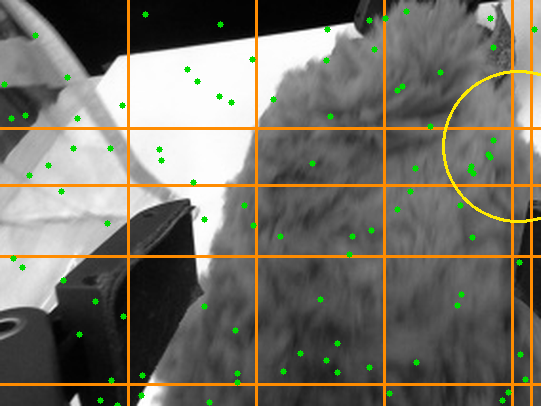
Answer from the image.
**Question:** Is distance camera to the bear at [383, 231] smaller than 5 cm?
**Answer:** no

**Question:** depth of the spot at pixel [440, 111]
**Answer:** approx. 11.9 cm

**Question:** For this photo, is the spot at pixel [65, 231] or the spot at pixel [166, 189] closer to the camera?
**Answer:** the spot at pixel [166, 189]

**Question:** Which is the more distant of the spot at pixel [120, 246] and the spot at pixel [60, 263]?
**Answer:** the spot at pixel [60, 263]

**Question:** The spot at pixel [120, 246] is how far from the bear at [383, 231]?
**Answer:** approx. 6.5 cm

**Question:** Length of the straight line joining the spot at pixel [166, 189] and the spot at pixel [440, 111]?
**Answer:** approx. 23.2 cm

